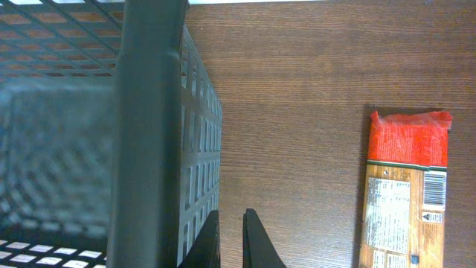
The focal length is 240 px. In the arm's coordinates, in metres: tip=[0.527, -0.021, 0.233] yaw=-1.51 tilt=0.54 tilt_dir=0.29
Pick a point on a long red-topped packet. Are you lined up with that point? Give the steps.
Long red-topped packet: at (402, 244)
Going straight down, the gripper lands at: (260, 175)
Gap right in the image ≈ 0.161 m
Gap up in the image ≈ -0.073 m
Image right, in the arm's axes = (cos(yaw), sin(yaw)) = (cos(-1.51), sin(-1.51)) = (0.061, -0.998)
Image up, in the arm's axes = (-sin(yaw), cos(yaw)) = (0.998, 0.061)
Move = gap right · image right + gap up · image up = 0.161 · (0.061, -0.998) + (-0.073) · (0.998, 0.061) = (-0.063, -0.165) m
Target = tip + move = (0.527, -0.021) + (-0.063, -0.165) = (0.464, -0.186) m
Length of the move = √((-0.063)² + (-0.165)²) = 0.177 m
Lined up (within 0.02 m)? 0.177 ≥ 0.02, so no
